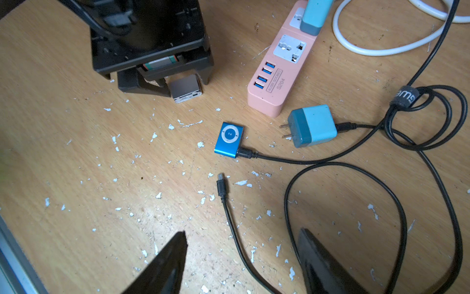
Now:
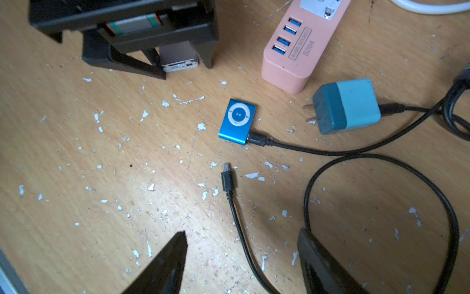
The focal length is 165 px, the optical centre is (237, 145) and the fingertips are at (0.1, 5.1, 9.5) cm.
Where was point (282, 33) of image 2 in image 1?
[261, 73]
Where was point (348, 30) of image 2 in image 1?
[313, 68]
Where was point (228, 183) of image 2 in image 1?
[222, 189]
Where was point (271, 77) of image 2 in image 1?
[254, 104]
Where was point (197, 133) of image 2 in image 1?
[197, 150]
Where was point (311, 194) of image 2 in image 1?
[290, 196]
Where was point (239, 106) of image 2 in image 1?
[230, 127]
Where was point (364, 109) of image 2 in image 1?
[324, 128]
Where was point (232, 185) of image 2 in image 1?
[226, 191]
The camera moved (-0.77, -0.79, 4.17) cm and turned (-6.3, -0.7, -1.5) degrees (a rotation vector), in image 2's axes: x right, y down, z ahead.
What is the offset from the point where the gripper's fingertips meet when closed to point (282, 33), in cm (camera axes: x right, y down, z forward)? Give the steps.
Same point in image 1: (261, 73)
Lens distortion: small
Corrected for the turn = (261, 73) rotated by (6.3, 0.7, 1.5) degrees = (267, 51)
Disparity in y = 51 - 33 = 18 px
Pixels from centre = 51 - 145 = -94 px
Depth = (focal length × move down - pixels from centre × move ahead) / disparity = (165 × (-0.79) - (-94) × 4.17) / 18 = (-130.35 - (-391.98)) / 18 = 261.63 / 18 = 14.5 cm
Right of the camera ≈ 4.0 cm
Down from the camera ≈ -9.2 cm
Offset = (right, down, depth) - fingertips = (4.0, -9.2, 14.5) - (0.1, 5.1, 9.5) = (3.9, -14.3, 5.0) cm
If I closed now, would that point be between the fingertips? no
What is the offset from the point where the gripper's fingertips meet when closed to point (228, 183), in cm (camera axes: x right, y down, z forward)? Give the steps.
Same point in image 1: (222, 189)
Lens distortion: small, but non-square pixels can throw off triangulation
Depth ≈ 16.0 cm
Right of the camera ≈ -0.9 cm
Down from the camera ≈ 3.4 cm
Offset = (right, down, depth) - fingertips = (-0.9, 3.4, 16.0) - (0.1, 5.1, 9.5) = (-1.0, -1.7, 6.5) cm
If I closed now, would that point be between the fingertips? no
